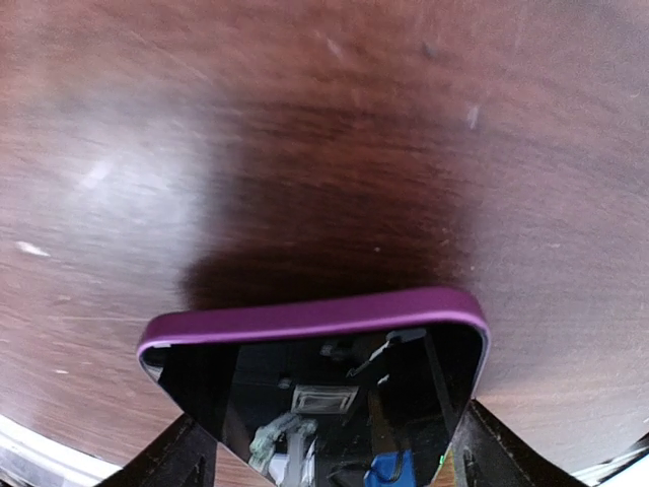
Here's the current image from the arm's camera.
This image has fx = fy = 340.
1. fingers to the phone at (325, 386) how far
Close to 3.4 cm.
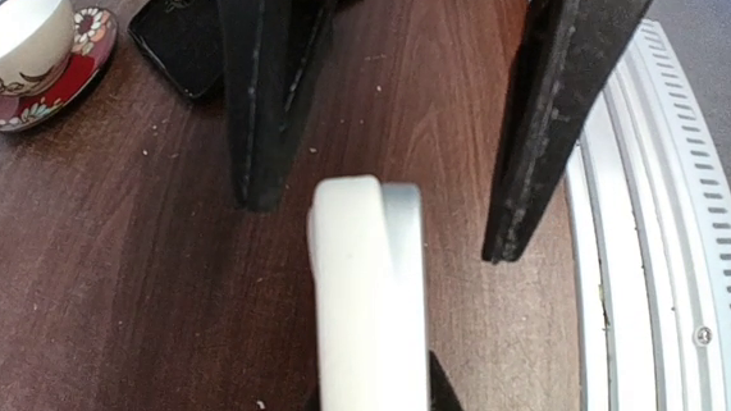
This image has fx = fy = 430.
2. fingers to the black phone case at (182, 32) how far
Close to 31.8 cm.
